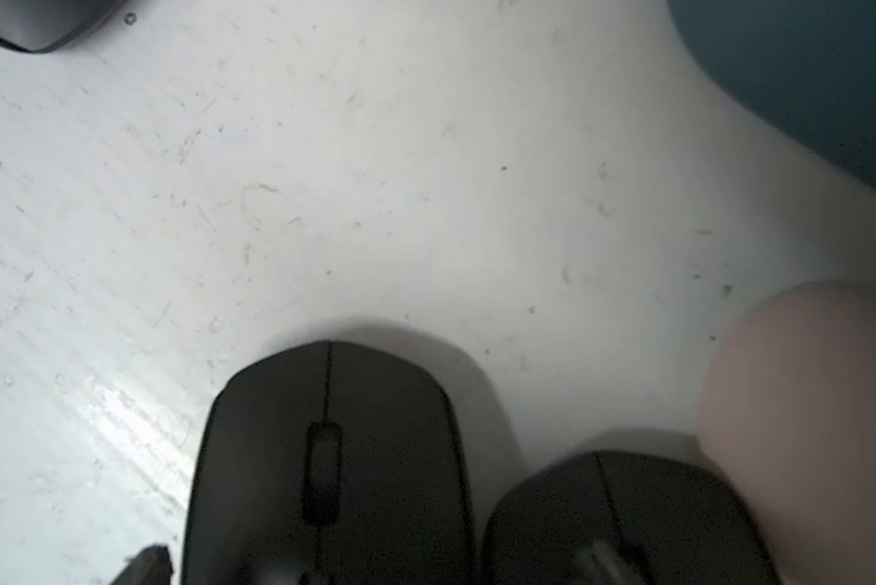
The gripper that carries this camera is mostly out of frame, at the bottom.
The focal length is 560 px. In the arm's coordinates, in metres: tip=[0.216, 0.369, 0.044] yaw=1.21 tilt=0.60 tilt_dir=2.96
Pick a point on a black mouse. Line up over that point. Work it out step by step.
Black mouse: pixel (327, 525)
Spot straight below the gripper: (380, 564)
Error right in the image: about -0.010 m
Error up in the image: about 0.005 m
Image right, in the arm's axes = (cos(yaw), sin(yaw)) = (cos(1.21), sin(1.21)) = (0.353, 0.936)
Image up, in the arm's axes = (-sin(yaw), cos(yaw)) = (-0.936, 0.353)
Move = error right * image right + error up * image up = -0.010 * (0.353, 0.936) + 0.005 * (-0.936, 0.353) = (-0.008, -0.008) m
Goal = tip + move = (0.216, 0.369) + (-0.008, -0.008) = (0.208, 0.361) m
Length of the move = sqrt((-0.008)^2 + (-0.008)^2) = 0.011 m
Lined up already (within 0.02 m)? 0.011 < 0.02, so yes
